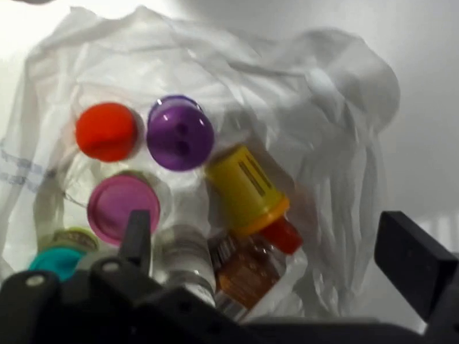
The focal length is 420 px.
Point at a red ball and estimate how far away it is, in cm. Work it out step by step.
Pixel: (105, 132)
Edge pixels: (107, 102), (107, 162)
Size in the image = 162 − 102 = 60 px
Real size ≈ 4.3 cm
Distance from the camera = focal length × real size / size in the image = 420 × 4.3 / 60 = 30.1 cm
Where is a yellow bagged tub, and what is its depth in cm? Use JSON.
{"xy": [247, 187], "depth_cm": 30.6}
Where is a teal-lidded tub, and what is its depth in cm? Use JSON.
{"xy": [59, 263], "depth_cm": 29.8}
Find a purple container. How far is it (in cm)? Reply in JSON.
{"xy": [181, 136], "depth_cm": 27.8}
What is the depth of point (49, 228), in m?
0.31
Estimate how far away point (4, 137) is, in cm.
32.7
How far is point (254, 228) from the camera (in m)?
0.31
